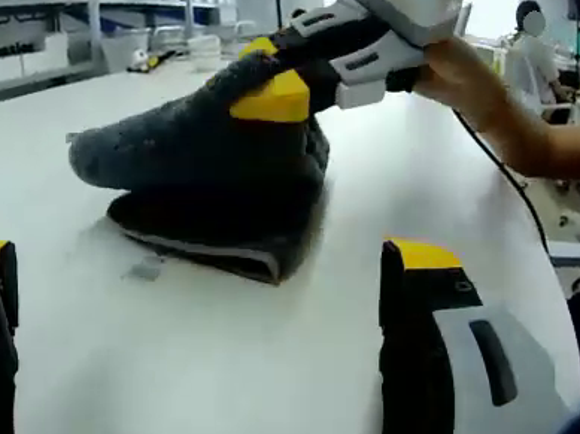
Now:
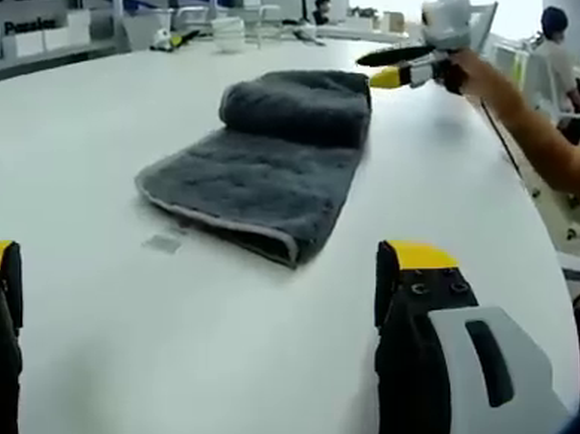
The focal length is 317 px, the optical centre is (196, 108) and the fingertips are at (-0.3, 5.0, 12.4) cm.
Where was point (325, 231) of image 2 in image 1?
[306, 247]
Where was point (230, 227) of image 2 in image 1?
[208, 252]
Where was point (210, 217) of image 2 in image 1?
[188, 243]
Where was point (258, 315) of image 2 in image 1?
[243, 335]
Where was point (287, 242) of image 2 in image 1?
[267, 261]
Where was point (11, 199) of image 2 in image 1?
out of view
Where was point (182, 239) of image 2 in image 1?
[161, 267]
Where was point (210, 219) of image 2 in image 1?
[188, 246]
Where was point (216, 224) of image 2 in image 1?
[194, 250]
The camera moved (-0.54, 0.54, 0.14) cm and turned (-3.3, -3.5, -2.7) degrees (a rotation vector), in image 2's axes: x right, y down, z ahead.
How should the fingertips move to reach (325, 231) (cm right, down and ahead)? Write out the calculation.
Same point in image 1: (306, 247)
Lens distortion: too large to triangulate
Estimated depth ≈ 19.9 cm
Right of the camera ≈ 9.1 cm
Down from the camera ≈ 8.7 cm
Offset = (right, down, depth) − fingertips = (9.1, 8.7, 19.9) − (-0.3, 5.0, 12.4) = (9.4, 3.7, 7.5) cm
Is that point where the fingertips would close? no
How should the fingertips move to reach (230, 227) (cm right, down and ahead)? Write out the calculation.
Same point in image 1: (208, 252)
Lens distortion: small
Without the rotation = (208, 252) rotated by (3.3, 3.5, 2.7) degrees = (221, 232)
Disparity in x = 221 − 230 = -9 px, too small to triangulate
Estimated depth ≈ 20.4 cm
Right of the camera ≈ 2.3 cm
Down from the camera ≈ 8.1 cm
Offset = (right, down, depth) − fingertips = (2.3, 8.1, 20.4) − (-0.3, 5.0, 12.4) = (2.6, 3.1, 8.0) cm
Is that point where the fingertips would close? no
